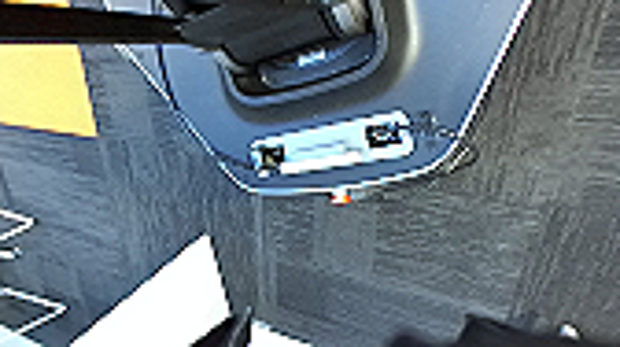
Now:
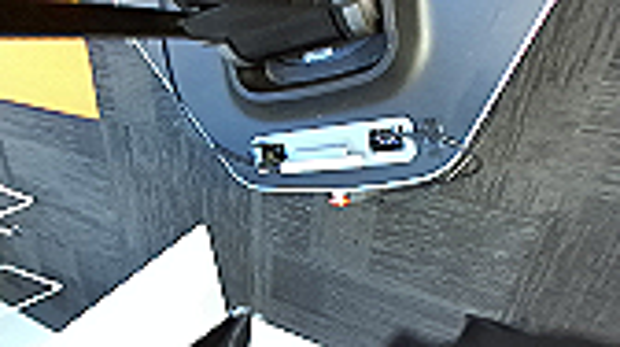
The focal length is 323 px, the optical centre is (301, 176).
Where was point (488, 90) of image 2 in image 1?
[479, 81]
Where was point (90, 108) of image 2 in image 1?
[87, 127]
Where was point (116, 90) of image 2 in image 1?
[113, 107]
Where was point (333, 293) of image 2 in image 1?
[339, 297]
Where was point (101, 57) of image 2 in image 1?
[97, 75]
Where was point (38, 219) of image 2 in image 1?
[39, 241]
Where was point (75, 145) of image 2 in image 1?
[74, 165]
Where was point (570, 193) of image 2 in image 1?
[568, 182]
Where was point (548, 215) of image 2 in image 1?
[548, 205]
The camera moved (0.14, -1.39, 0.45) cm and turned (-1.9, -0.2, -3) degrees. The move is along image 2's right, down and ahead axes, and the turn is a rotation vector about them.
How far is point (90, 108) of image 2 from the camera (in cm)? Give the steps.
Same point in image 1: (87, 127)
Lens distortion: small
Without the rotation = (87, 127) rotated by (1.9, 0.2, 3) degrees = (90, 105)
Disparity in y = 105 − 108 = -3 px, too small to triangulate
Depth ≈ 100.2 cm
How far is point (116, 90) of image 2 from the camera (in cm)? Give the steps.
Same point in image 1: (113, 107)
Lens distortion: small
Without the rotation = (113, 107) rotated by (1.9, 0.2, 3) degrees = (117, 86)
Disparity in y = 86 − 90 = -4 px, too small to triangulate
Depth ≈ 92.3 cm
